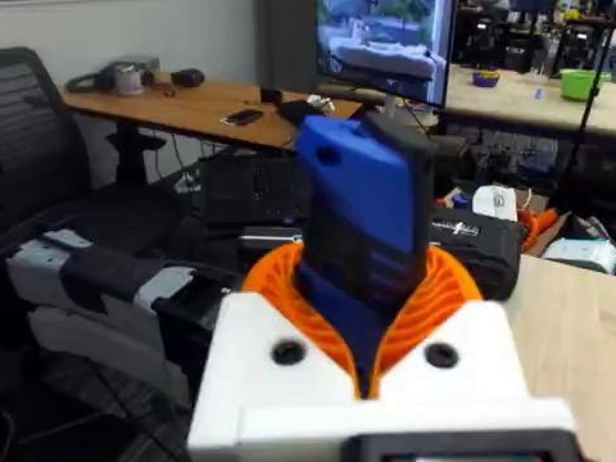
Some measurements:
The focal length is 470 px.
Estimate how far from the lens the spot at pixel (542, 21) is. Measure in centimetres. 460.6 centimetres.
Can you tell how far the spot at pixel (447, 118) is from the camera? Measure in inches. 81.2 inches.
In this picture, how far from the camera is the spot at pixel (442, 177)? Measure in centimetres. 263.2 centimetres.
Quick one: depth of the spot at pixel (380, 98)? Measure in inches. 76.9 inches.
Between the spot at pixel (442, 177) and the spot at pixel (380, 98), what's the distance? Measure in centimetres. 85.9 centimetres.
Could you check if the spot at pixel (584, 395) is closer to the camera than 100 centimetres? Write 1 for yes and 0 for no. 1
